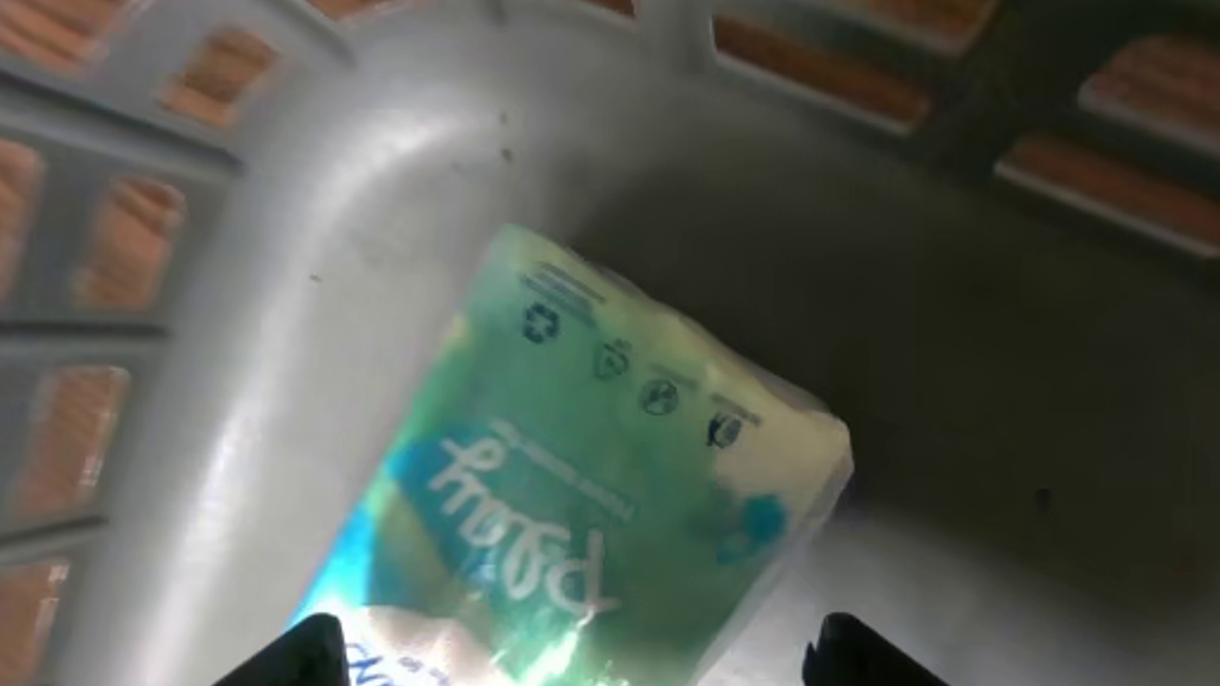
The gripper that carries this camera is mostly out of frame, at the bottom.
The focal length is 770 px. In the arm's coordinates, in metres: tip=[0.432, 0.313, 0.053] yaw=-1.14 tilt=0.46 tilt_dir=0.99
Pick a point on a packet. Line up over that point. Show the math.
Packet: at (608, 475)
Going straight down, the gripper lands at: (564, 658)
Offset right in the image ≈ 0.005 m
Offset up in the image ≈ 0.023 m
Image right, in the arm's axes = (cos(yaw), sin(yaw)) = (cos(-1.14), sin(-1.14)) = (0.418, -0.909)
Image up, in the arm's axes = (-sin(yaw), cos(yaw)) = (0.909, 0.418)
Move = offset right * image right + offset up * image up = 0.005 * (0.418, -0.909) + 0.023 * (0.909, 0.418) = (0.023, 0.005) m
Target = tip + move = (0.432, 0.313) + (0.023, 0.005) = (0.455, 0.318) m
Length of the move = sqrt(0.023^2 + 0.005^2) = 0.024 m
Lined up before moving (within 0.02 m)? 0.024 >= 0.02, so no
